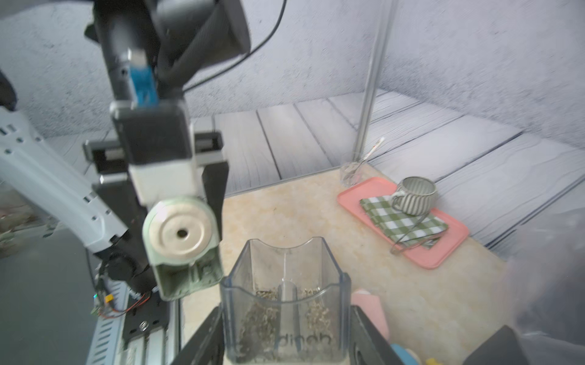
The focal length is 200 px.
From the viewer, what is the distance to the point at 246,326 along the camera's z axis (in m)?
0.078

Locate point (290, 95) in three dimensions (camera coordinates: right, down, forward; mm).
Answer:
(5, -289, 645)

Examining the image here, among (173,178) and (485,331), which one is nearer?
(173,178)

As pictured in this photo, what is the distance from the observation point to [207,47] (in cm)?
14.6

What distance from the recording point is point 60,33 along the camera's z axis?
40.4cm

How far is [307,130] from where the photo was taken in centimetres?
72.6

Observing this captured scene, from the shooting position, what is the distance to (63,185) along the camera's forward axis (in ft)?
0.880

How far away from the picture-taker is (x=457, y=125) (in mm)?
529

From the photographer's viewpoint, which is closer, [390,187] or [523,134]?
[523,134]

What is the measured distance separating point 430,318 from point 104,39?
0.566 metres

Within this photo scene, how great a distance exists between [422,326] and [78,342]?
59.8 cm

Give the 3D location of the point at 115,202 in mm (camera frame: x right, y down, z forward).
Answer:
(-133, 6, 157)

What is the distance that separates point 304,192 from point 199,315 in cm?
41.1

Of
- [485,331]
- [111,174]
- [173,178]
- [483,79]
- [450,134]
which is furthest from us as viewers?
[450,134]

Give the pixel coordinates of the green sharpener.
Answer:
(180, 240)

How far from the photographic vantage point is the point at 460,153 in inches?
21.00

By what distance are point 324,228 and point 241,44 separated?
0.447m

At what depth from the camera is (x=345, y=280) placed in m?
0.084
